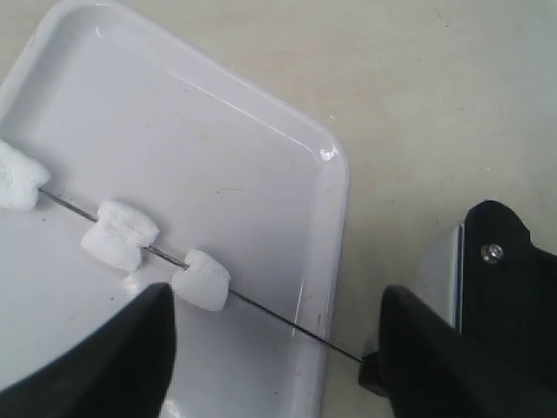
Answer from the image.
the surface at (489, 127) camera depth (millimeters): 449
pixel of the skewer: (276, 316)
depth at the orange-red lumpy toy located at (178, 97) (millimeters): orange-red lumpy toy not visible
